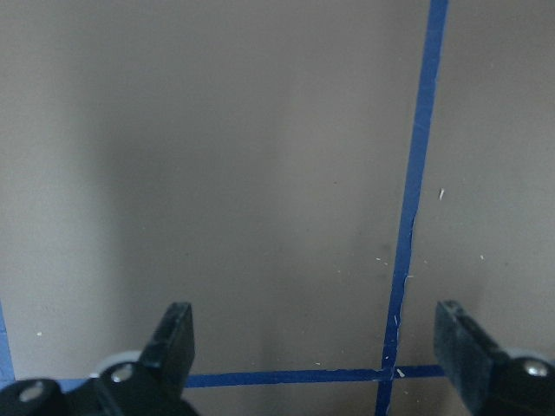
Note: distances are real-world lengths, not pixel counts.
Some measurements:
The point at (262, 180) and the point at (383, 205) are 7.2 centimeters apart.
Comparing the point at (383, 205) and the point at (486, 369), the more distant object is the point at (383, 205).
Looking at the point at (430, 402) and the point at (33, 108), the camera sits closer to the point at (33, 108).
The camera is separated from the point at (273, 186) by 22.7 centimeters.
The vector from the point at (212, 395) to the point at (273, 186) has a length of 14.4 centimeters.
